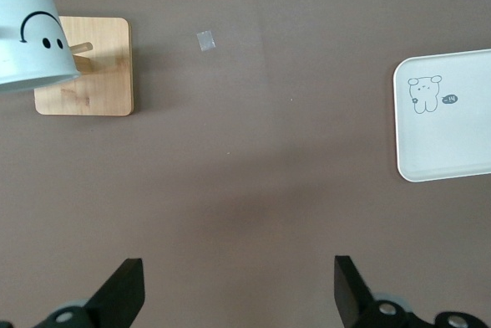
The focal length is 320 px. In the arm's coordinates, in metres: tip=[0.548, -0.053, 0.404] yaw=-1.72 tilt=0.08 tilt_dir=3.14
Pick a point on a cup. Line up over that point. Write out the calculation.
Cup: pixel (21, 34)
Going straight down, the gripper lands at: (252, 137)
Gap right in the image: about -0.189 m
Gap up in the image: about 0.136 m
Image right, in the arm's axes = (cos(yaw), sin(yaw)) = (cos(-1.72), sin(-1.72)) = (-0.149, -0.989)
Image up, in the arm's axes = (-sin(yaw), cos(yaw)) = (0.989, -0.149)
Move = gap right * image right + gap up * image up = -0.189 * (-0.149, -0.989) + 0.136 * (0.989, -0.149) = (0.163, 0.167) m
Goal = tip + move = (0.548, -0.053) + (0.163, 0.167) = (0.711, 0.114) m
Length of the move = sqrt(0.163^2 + 0.167^2) = 0.233 m
Lined up before the move (within 0.02 m)? 0.233 >= 0.02, so no
